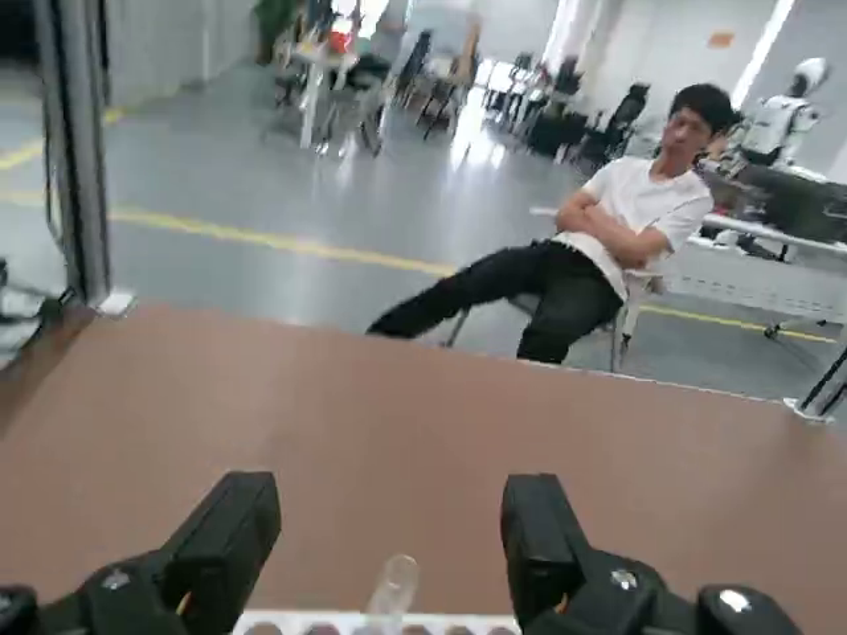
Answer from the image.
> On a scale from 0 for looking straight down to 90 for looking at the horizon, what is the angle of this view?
Approx. 60°.
